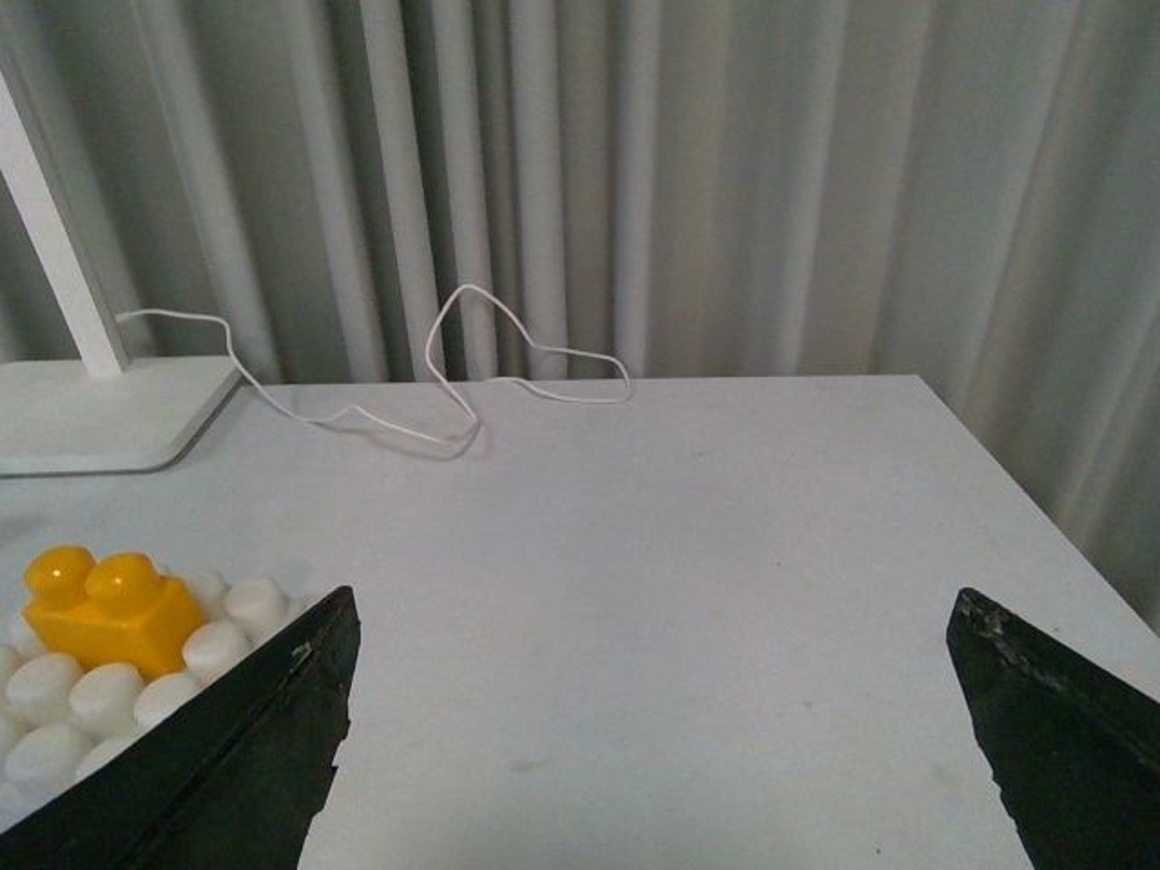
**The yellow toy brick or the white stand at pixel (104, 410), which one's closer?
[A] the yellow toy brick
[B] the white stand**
A

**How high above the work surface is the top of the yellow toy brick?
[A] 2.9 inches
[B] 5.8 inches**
A

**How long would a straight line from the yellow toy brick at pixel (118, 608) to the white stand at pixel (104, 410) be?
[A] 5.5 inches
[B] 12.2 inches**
B

